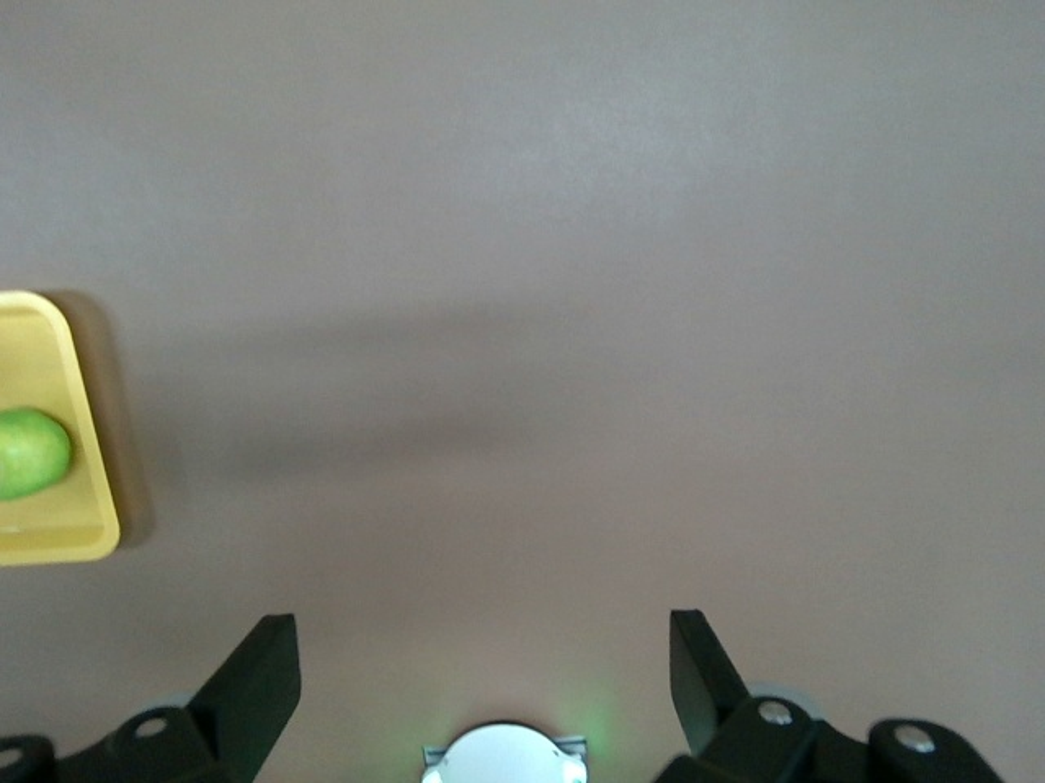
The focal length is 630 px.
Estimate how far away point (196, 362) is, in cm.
59.3
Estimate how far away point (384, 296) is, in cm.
57.7
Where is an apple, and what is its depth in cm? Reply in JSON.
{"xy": [35, 441], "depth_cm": 55.9}
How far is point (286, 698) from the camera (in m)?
0.141
